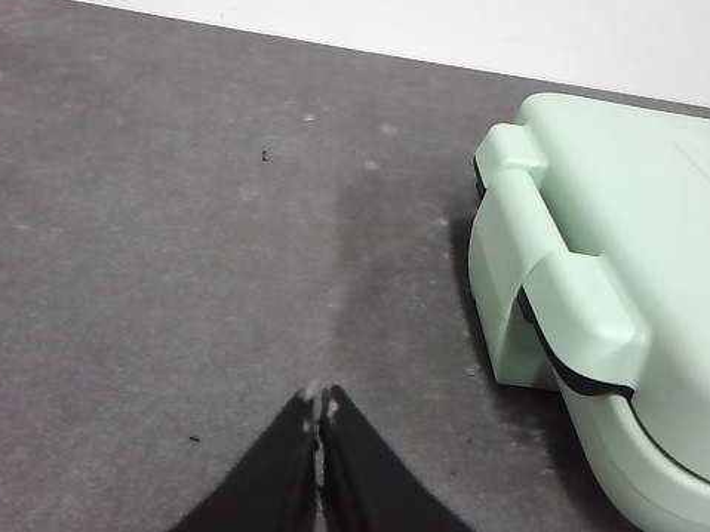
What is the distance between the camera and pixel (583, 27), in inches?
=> 27.4 inches
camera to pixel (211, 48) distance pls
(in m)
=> 0.622 metres
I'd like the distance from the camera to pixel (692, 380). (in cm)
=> 20.2 centimetres
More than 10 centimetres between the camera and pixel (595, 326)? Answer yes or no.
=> Yes
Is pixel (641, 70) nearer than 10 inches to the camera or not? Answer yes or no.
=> No
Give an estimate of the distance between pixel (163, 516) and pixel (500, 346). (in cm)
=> 15.2 centimetres
